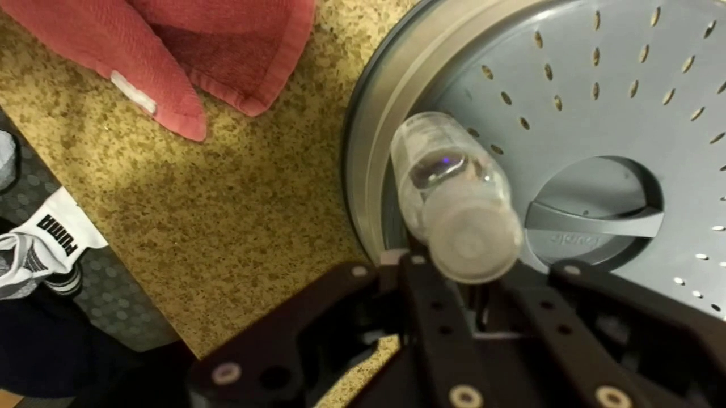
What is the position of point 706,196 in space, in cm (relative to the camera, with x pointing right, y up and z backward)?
(16.6, 0.4, -20.2)

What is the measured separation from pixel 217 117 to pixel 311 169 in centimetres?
7.0

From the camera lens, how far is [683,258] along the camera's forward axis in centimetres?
21.6

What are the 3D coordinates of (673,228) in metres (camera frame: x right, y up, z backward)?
(0.155, -0.012, -0.209)

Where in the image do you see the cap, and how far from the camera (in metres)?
(473, 243), 0.111 metres

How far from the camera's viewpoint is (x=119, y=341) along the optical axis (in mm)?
564

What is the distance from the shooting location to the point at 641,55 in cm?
18.0

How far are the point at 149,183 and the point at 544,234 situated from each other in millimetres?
256

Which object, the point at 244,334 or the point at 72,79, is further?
the point at 72,79

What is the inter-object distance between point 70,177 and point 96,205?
25 mm

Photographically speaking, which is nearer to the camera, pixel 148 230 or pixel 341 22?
pixel 341 22

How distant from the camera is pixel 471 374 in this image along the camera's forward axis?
0.245 ft

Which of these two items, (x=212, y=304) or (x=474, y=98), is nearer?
(x=474, y=98)

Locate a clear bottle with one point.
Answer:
(429, 141)

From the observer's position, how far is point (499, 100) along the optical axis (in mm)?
186

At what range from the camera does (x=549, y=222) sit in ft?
0.678

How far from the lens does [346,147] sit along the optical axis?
0.269 m

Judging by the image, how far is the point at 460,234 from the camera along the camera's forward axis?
11.1 cm

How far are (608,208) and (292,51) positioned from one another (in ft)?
0.638
